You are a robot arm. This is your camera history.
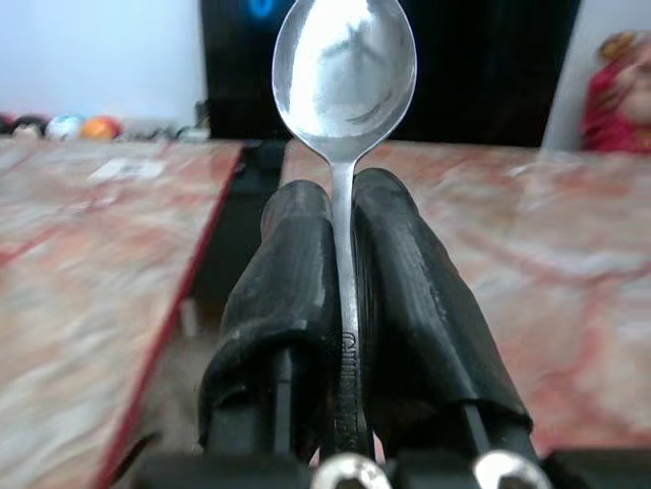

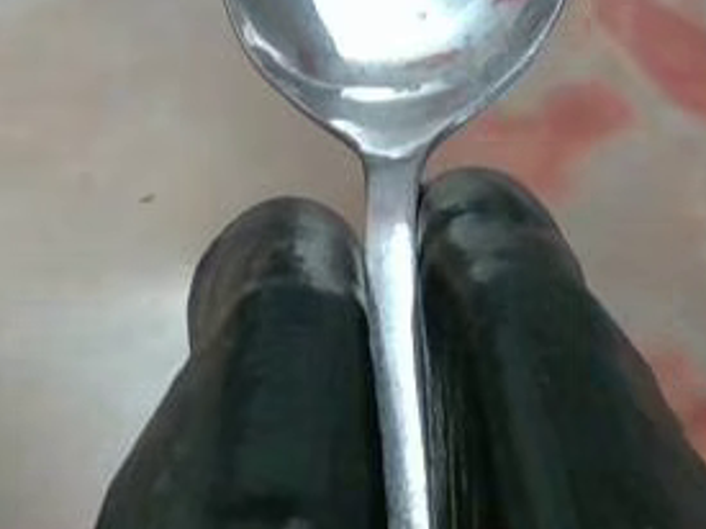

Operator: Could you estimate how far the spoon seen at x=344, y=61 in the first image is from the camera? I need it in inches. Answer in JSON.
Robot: {"result_in": 4.5}
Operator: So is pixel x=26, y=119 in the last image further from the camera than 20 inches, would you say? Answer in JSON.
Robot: {"result": false}
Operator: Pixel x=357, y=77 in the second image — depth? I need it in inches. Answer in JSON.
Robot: {"result_in": 4.7}
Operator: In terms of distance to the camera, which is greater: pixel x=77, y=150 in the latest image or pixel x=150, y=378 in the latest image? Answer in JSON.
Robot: {"result": "pixel x=77, y=150 in the latest image"}
